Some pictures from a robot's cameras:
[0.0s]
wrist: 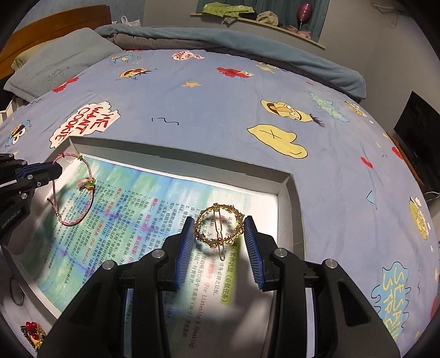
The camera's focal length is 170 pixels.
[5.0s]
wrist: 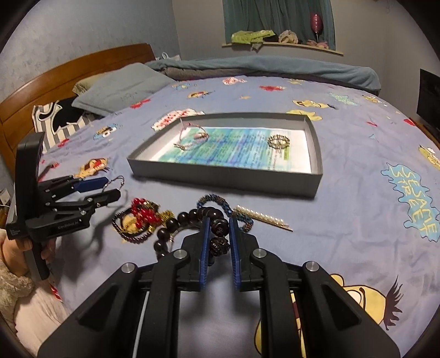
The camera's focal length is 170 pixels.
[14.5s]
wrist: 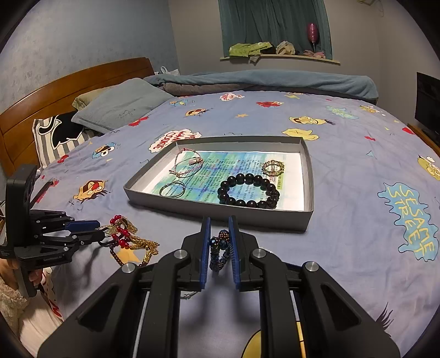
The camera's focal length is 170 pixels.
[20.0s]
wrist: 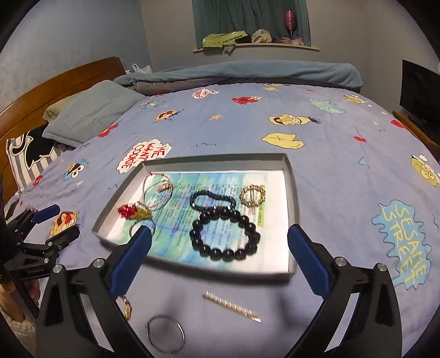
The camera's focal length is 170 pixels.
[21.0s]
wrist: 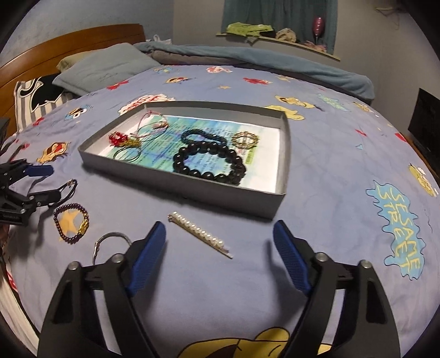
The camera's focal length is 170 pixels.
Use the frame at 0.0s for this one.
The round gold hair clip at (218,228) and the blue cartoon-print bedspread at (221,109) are 22.7 cm apart.
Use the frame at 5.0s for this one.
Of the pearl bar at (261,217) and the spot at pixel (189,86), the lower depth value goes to the pearl bar at (261,217).
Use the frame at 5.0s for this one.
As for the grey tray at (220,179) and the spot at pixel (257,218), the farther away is the grey tray at (220,179).
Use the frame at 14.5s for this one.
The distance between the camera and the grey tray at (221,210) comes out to 19.6 cm.
